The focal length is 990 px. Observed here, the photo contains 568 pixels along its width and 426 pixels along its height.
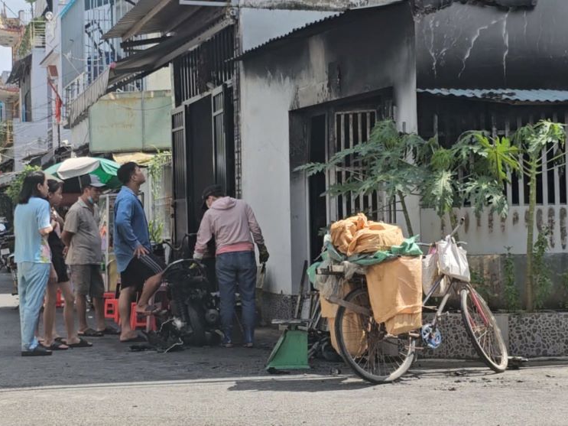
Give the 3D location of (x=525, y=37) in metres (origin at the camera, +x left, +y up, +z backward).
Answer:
(-2.54, 1.85, -10.35)

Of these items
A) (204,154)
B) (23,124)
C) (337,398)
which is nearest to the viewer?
(337,398)

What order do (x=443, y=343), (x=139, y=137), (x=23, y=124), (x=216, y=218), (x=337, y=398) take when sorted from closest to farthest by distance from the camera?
(x=337, y=398) < (x=443, y=343) < (x=216, y=218) < (x=139, y=137) < (x=23, y=124)

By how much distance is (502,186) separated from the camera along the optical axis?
924 centimetres

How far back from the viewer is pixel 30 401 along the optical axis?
7.54 meters

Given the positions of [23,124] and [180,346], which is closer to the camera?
[180,346]

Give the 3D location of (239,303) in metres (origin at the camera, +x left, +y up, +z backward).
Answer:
(0.51, -1.05, -11.55)

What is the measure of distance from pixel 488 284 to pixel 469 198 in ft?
3.40

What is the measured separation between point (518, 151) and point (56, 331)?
6.76m

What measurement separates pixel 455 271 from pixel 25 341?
458 cm

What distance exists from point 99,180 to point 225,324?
18.8 ft

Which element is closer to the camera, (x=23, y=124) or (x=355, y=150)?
(x=355, y=150)

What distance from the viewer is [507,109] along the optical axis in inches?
397

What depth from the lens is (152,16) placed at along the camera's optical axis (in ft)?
47.3

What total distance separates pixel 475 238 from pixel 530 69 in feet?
6.26

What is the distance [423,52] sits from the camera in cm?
1000

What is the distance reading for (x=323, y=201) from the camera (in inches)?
484

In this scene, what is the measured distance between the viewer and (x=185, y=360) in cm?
986

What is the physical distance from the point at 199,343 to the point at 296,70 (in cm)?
359

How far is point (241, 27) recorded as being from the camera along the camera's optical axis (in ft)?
44.6

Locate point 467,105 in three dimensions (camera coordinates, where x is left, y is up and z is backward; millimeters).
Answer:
(-1876, 1094, -10086)

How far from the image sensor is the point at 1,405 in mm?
7410

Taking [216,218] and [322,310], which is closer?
[322,310]
